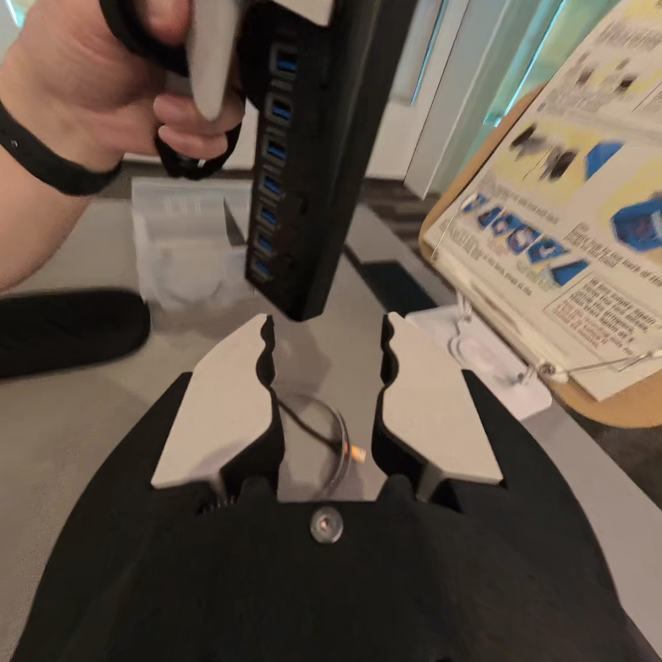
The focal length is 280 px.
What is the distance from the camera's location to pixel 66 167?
173 millimetres

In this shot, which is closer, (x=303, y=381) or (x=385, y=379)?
(x=385, y=379)

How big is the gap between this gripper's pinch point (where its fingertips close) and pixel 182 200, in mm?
481

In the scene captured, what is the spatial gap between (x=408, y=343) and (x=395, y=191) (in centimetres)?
349.0

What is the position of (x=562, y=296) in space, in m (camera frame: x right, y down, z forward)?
(0.237, -0.035, 0.284)

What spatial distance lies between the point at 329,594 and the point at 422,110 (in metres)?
3.79

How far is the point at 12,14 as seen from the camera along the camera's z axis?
1578mm

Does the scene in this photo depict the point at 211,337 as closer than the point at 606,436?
Yes

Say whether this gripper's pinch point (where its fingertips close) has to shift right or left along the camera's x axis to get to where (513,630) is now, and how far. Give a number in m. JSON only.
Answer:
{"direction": "right", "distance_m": 0.027}

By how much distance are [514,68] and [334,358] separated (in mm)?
4354

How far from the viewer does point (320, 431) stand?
331 mm

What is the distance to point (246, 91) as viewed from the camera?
12.2 cm

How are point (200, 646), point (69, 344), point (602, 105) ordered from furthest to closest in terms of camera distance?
point (69, 344) > point (602, 105) > point (200, 646)

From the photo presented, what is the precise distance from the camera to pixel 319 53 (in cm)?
8.6

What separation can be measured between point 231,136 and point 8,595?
361 mm

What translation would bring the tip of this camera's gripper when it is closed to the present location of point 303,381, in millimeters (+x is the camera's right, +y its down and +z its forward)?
(-35, 75, 226)

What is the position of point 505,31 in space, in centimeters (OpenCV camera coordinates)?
(152.3, -261.4, 242.8)

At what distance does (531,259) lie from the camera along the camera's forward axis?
1.012 feet

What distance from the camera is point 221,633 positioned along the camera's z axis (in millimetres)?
39

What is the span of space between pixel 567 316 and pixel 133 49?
0.37m

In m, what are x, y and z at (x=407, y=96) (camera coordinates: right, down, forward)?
(0.764, -2.339, 2.764)

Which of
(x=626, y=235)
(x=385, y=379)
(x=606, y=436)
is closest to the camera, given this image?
(x=385, y=379)

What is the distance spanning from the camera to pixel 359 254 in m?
0.62

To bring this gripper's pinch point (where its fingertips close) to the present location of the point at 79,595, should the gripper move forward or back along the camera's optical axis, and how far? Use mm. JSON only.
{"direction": "back", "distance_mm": 100}

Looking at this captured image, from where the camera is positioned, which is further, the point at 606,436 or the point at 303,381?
the point at 606,436

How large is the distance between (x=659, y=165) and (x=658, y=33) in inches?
5.03

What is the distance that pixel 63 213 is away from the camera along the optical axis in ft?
0.65
